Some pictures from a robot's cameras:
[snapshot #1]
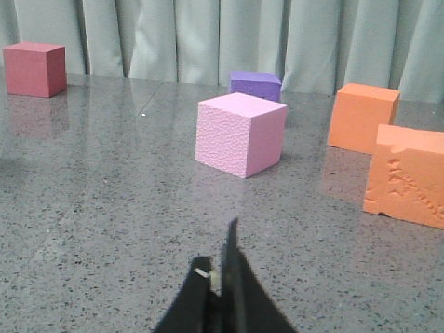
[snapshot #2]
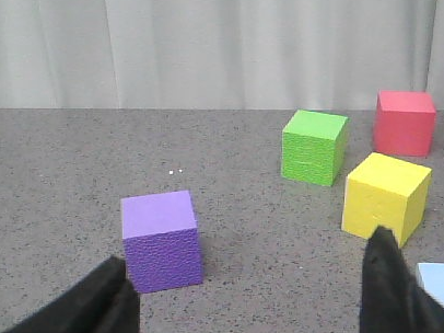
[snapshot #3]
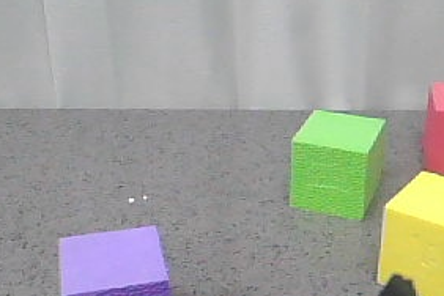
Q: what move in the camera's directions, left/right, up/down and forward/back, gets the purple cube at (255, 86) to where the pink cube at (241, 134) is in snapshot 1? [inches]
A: left by 1.0 inches, down by 2.6 inches, back by 5.2 inches
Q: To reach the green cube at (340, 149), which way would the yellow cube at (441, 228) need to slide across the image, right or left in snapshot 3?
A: left
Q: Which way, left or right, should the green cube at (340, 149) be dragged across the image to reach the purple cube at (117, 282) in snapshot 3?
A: left
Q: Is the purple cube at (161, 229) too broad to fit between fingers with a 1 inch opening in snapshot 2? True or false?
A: true
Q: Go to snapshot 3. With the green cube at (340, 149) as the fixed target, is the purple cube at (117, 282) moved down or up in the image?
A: up
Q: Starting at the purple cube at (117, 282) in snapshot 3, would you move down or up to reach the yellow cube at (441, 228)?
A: up
